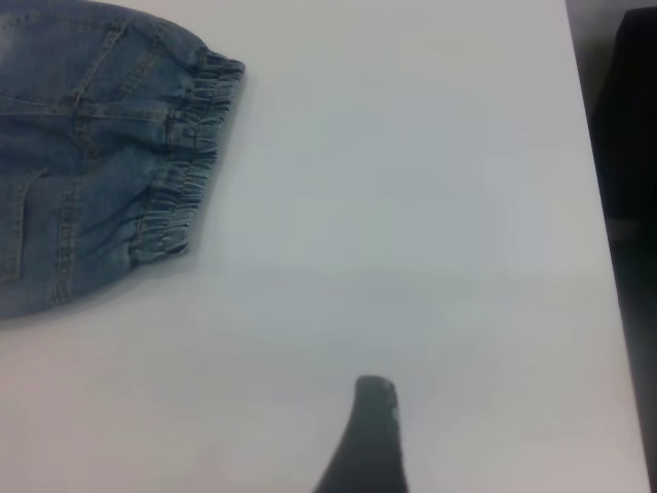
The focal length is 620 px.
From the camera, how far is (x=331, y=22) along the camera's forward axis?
0.635 m

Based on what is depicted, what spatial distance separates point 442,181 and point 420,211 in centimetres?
3.7

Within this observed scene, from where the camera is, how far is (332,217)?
1.679 feet

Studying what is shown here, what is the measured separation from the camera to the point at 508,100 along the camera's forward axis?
576 mm

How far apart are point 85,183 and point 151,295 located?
0.362 feet

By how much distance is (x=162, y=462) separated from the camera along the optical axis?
0.412 m

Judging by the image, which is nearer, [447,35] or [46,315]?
[46,315]

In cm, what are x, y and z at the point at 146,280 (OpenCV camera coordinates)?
(-13.5, 2.2, 48.1)

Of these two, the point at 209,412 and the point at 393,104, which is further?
the point at 393,104

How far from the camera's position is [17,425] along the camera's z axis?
0.422 metres

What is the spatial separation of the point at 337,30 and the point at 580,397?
0.411 metres

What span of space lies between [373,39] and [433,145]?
0.144m

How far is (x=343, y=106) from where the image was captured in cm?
57.5

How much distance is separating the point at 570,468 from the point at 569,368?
7.0 cm

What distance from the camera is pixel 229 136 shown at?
0.558 metres

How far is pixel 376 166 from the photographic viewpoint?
53.9 centimetres

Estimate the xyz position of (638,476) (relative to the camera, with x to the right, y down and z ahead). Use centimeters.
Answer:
(20.3, 14.5, 40.6)

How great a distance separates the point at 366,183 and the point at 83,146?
9.32 inches

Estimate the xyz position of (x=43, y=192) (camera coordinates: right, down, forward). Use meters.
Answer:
(-0.221, -0.047, 0.499)

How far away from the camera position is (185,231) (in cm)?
48.9

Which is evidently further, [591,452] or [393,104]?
[393,104]
